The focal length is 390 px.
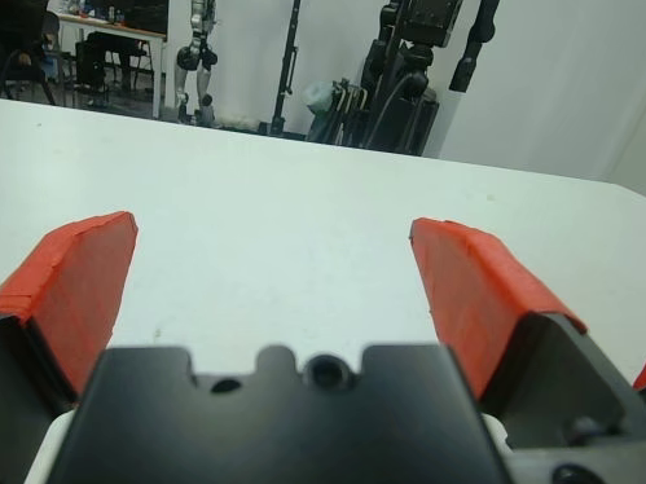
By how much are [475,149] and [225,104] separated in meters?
2.05

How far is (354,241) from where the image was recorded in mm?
377

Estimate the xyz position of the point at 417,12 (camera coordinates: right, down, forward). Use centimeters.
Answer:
(48.0, -118.4, 214.1)

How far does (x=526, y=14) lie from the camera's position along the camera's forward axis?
9.141 feet

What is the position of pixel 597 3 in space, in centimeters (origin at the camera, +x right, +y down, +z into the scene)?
(180.4, -157.6, 282.2)

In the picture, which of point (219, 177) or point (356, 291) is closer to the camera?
point (356, 291)

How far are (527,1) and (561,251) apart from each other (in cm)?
293.1

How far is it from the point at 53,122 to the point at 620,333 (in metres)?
0.65

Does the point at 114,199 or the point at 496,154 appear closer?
the point at 114,199

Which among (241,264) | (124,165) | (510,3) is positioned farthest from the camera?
(510,3)

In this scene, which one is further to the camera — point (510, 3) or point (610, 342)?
point (510, 3)

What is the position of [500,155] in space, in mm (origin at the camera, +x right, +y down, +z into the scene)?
(1338, -651, 3192)

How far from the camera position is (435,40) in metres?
2.20

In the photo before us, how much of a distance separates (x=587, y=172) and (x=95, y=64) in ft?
13.72

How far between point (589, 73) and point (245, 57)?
254.0cm

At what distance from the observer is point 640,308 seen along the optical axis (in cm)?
40.8

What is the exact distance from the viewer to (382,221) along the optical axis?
0.44 metres

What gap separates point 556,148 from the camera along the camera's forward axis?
10.610 ft

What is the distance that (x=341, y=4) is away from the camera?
3185 millimetres

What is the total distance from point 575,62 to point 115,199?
3.49 meters

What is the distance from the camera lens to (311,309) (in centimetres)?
25.7

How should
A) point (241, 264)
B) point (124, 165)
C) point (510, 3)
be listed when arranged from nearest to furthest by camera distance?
point (241, 264) < point (124, 165) < point (510, 3)

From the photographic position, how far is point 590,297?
401 millimetres
